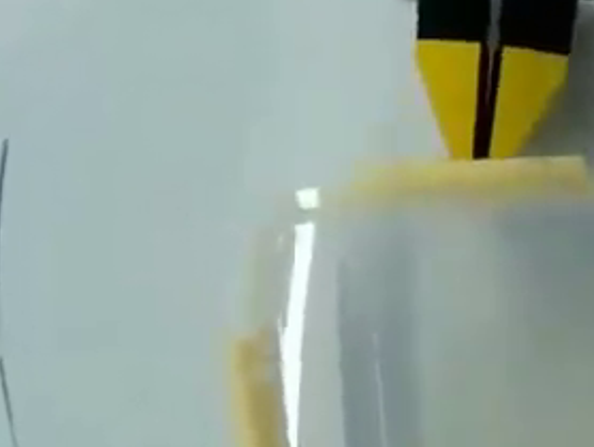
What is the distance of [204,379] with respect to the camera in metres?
0.222

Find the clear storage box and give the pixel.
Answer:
[486, 358]

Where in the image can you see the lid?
(496, 401)

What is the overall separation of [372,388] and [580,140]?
14.8 centimetres

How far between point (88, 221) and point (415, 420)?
0.728 feet

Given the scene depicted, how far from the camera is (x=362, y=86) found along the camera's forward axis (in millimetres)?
211

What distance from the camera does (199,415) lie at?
22.1 centimetres

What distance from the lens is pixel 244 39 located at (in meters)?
0.240

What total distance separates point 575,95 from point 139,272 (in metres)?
0.241

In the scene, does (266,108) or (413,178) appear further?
(266,108)

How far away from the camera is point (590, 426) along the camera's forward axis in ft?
0.498

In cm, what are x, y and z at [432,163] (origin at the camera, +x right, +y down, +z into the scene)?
(5.9, -2.7, 19.4)

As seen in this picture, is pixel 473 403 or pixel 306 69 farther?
pixel 306 69

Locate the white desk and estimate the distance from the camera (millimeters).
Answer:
[112, 208], 258 millimeters

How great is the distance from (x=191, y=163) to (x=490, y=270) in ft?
0.529

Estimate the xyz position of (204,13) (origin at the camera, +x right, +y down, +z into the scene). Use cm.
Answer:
(-6.5, -12.8, 25.5)

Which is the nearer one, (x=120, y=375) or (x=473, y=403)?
(x=473, y=403)

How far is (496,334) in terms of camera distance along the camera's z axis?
174 millimetres

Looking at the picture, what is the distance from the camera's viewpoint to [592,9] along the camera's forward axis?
0.176 meters

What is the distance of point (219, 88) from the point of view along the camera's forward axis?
0.240 m
